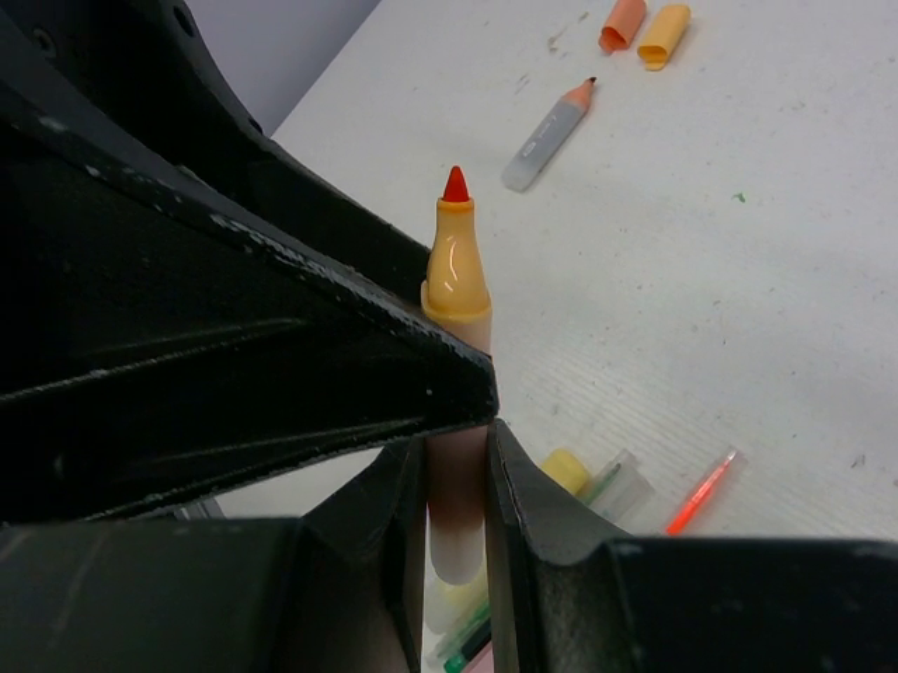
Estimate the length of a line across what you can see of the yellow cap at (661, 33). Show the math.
Real size ≈ 2.4 cm
Opposite edges: (650, 26), (678, 45)
Size in pixels = √((678 − 650)² + (45 − 26)²) = 34 px
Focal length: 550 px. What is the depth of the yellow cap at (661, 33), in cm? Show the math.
Distance = focal length × real size / size in pixels = 550 × 2.4 / 34 = 38.8 cm
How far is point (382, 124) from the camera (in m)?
0.53
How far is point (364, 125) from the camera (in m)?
0.55
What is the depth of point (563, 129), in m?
0.40
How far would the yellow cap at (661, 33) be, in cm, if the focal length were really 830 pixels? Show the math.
Distance = focal length × real size / size in pixels = 830 × 2.4 / 34 = 58.6 cm
